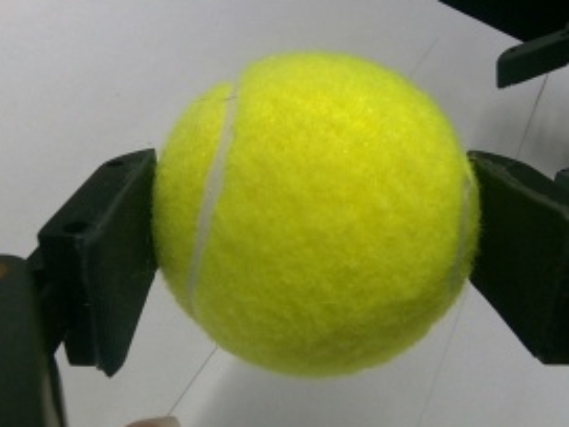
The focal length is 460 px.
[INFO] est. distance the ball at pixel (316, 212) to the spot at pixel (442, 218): 23 millimeters
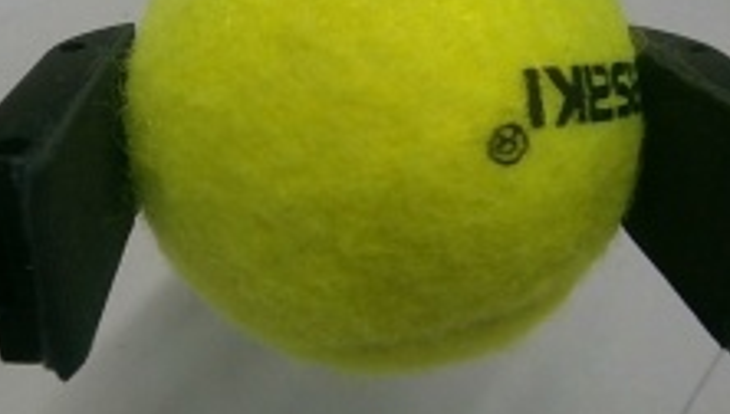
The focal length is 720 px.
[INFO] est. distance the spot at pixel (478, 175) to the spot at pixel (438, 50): 15 millimeters
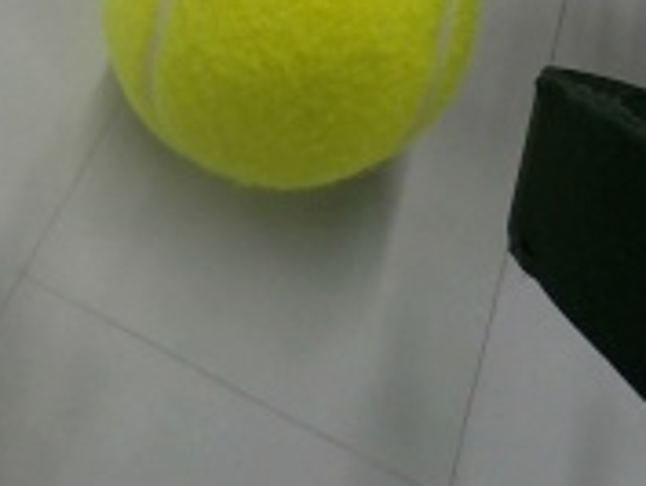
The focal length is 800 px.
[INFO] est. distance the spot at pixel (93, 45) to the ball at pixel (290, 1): 66 millimeters
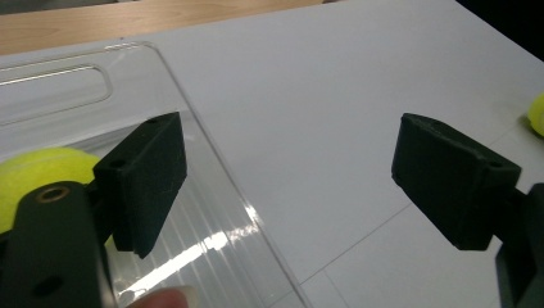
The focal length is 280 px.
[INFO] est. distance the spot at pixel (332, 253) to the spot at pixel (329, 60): 236 millimeters
